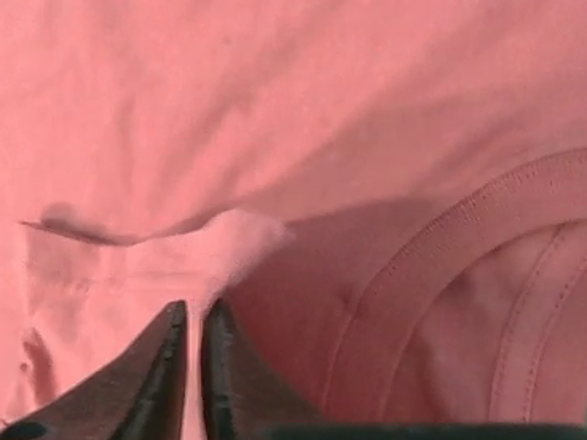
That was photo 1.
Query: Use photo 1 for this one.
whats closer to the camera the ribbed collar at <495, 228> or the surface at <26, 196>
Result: the ribbed collar at <495, 228>
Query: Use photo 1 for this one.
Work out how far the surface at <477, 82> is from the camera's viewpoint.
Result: about 19.1 centimeters
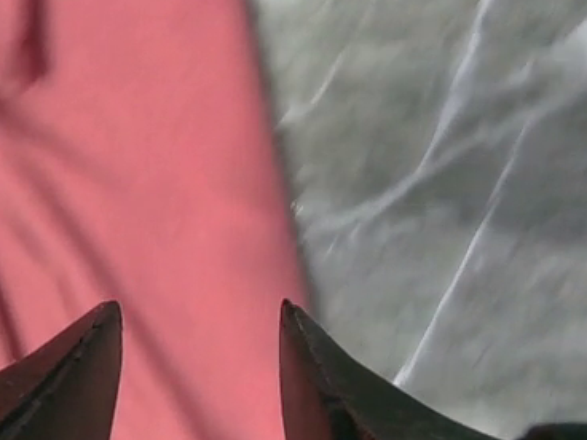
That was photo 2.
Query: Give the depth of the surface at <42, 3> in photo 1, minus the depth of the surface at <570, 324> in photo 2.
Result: 8.3 centimeters
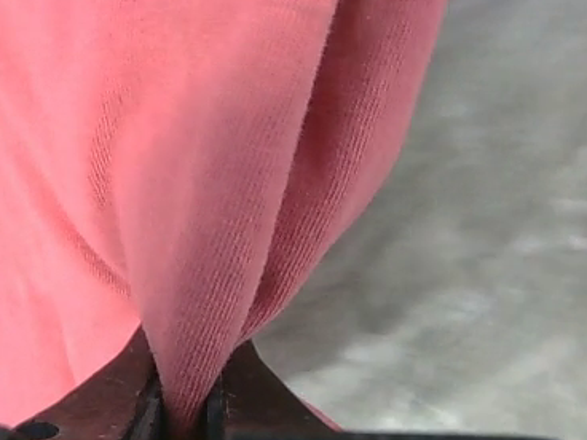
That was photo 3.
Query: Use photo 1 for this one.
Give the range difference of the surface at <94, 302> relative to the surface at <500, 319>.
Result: about 7.1 centimeters
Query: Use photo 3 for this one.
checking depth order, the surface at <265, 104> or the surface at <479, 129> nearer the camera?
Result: the surface at <265, 104>
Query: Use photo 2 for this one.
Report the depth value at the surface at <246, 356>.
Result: about 21.1 centimeters
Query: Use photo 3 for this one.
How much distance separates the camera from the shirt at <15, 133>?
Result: about 19.9 centimeters
